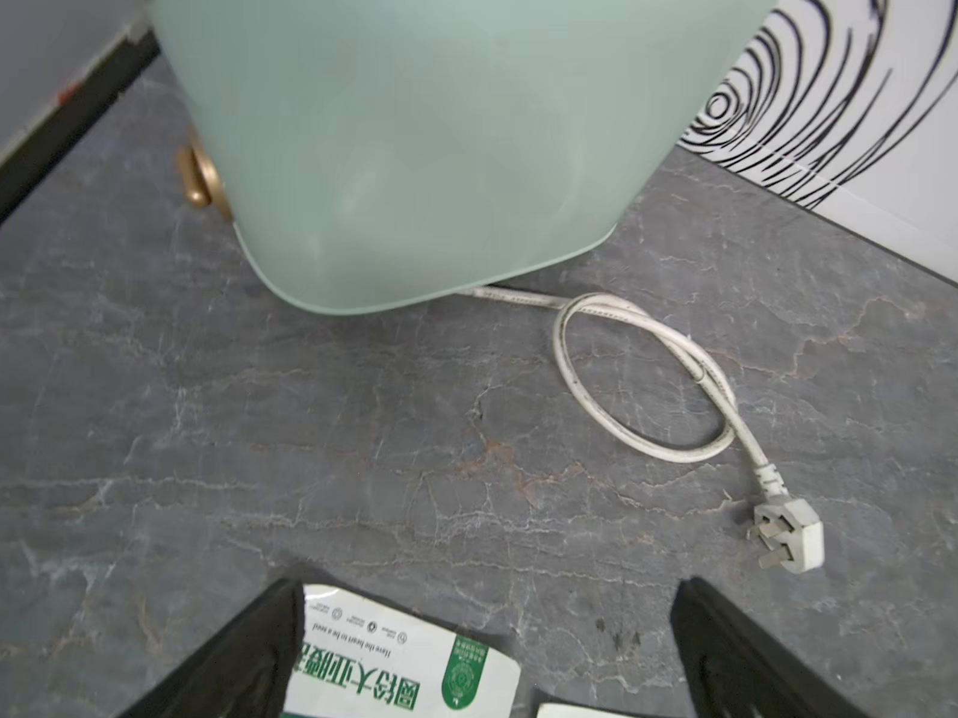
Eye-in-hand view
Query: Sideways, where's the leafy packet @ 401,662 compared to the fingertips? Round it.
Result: left 4 cm
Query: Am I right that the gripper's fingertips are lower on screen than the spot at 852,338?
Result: yes
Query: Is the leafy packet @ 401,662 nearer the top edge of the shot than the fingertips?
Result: no
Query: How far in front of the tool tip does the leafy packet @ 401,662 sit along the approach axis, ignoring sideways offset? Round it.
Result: 4 cm
